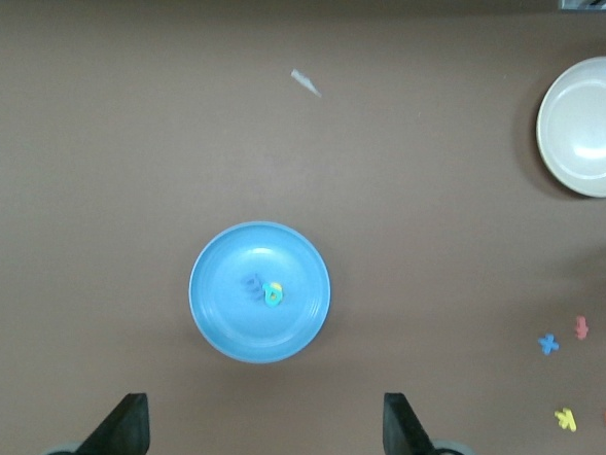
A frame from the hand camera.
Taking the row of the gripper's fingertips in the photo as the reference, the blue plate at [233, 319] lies above it.
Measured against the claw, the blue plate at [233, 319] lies left.
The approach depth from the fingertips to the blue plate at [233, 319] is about 40.4cm.
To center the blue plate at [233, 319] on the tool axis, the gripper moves 7.5cm left and 7.1cm down.
